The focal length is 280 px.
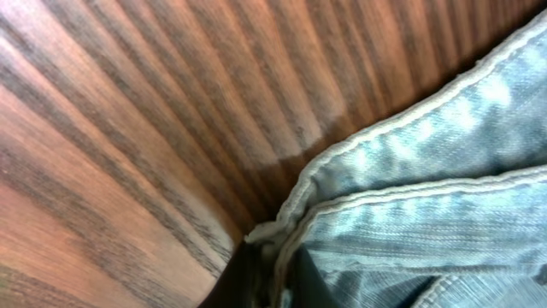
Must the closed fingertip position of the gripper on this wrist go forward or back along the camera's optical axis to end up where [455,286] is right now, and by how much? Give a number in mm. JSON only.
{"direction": "forward", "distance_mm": 36}

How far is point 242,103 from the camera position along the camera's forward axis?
7.1 centimetres

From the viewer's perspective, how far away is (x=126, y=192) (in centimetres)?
7.7

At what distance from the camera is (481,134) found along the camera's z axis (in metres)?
0.089

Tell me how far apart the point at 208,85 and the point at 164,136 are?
18 mm

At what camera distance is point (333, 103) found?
7.5cm

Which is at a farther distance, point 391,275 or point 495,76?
point 391,275

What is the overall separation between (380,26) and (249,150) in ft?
0.150

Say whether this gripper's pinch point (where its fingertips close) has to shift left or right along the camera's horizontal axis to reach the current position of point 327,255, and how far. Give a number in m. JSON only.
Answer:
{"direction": "right", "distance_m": 0.020}

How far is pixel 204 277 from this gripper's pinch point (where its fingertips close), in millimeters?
28

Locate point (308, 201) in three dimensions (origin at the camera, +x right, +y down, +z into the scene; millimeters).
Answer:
(11, 15, 89)

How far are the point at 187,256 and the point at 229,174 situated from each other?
0.036m

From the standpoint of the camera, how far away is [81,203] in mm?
76

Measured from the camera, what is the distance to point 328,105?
0.076 m

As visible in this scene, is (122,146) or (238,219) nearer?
(122,146)

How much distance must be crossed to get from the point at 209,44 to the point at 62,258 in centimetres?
7.9

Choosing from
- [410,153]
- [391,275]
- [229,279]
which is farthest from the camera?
[391,275]

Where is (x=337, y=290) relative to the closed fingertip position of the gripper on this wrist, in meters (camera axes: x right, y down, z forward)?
(0.026, 0.021, 0.016)

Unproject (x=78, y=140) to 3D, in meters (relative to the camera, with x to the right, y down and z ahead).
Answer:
(-0.048, -0.003, 0.067)

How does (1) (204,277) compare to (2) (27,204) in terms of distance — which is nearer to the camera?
(2) (27,204)

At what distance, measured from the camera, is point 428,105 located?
0.259 ft

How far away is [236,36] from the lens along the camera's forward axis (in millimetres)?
62

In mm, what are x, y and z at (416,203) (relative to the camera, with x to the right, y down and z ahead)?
(51, 17, 98)

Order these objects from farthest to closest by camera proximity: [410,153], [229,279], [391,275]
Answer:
[391,275], [410,153], [229,279]

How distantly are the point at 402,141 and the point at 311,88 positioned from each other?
34 mm

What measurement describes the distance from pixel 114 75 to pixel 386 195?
8.6cm

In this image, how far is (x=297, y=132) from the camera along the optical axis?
0.078 metres
